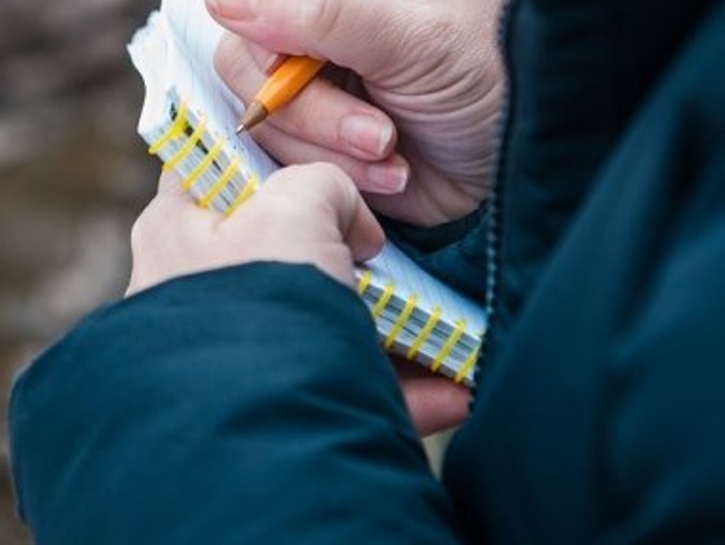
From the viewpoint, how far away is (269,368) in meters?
0.95

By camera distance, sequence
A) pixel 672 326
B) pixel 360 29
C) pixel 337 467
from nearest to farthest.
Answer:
pixel 672 326, pixel 337 467, pixel 360 29

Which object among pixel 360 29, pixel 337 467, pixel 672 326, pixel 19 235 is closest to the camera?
pixel 672 326

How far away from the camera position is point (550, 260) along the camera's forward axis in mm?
888

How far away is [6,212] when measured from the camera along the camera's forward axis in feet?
7.98

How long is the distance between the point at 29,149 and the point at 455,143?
129 cm

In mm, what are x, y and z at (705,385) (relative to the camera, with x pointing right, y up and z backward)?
(107, -35, -773)

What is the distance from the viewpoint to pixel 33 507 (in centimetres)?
101

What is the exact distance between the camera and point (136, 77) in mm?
2525

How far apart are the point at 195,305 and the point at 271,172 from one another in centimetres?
16

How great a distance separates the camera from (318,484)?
36.2 inches

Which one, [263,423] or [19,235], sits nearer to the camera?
[263,423]

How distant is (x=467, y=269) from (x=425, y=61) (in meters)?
0.10

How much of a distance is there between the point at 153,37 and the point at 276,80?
7 cm

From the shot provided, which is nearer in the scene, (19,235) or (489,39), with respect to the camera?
(489,39)

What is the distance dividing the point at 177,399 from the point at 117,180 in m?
1.57

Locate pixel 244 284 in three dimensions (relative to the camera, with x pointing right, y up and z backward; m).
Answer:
(-0.05, -0.01, -0.98)

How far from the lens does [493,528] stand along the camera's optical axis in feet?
3.12

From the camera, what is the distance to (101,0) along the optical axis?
2.44 meters

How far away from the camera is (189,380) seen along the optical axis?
95cm

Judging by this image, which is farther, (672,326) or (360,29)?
(360,29)

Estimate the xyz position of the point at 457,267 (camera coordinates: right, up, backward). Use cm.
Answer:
(5, 0, -117)

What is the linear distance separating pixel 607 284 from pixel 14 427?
0.32m
